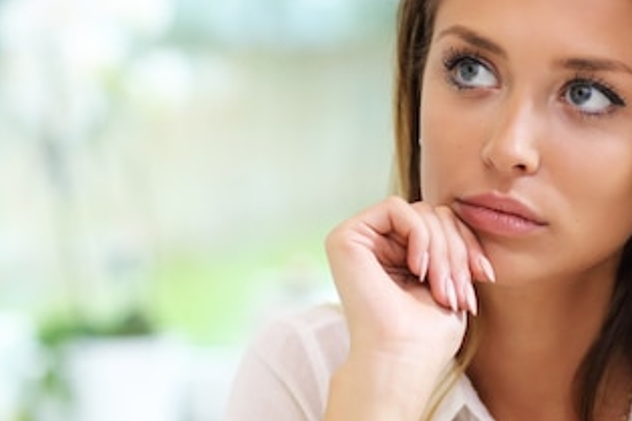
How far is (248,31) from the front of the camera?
311cm

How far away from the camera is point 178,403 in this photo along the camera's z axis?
9.90ft

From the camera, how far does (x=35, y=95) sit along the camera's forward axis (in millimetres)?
2988

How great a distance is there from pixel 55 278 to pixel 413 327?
1732 mm

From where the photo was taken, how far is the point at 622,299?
1.82m

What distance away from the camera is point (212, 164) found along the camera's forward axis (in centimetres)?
313

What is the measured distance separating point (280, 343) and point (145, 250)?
142cm

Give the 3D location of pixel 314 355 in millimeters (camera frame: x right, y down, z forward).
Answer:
(-1, 143, 1741)

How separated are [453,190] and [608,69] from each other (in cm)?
18

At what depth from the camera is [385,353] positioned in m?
1.55

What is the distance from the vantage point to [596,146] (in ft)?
5.17

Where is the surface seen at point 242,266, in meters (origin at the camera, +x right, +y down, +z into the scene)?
(-0.13, 0.10, 3.12)

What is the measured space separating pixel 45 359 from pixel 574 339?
1.37 meters

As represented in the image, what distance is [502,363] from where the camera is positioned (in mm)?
1785

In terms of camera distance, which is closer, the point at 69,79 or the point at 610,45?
the point at 610,45

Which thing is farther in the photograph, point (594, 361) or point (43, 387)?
point (43, 387)

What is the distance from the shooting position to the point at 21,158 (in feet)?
10.5

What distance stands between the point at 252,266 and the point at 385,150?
12.3 inches

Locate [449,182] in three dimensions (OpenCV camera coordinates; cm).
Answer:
(12, -3, 161)

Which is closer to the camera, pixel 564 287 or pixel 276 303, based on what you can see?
pixel 564 287

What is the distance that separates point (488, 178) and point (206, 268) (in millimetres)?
1599
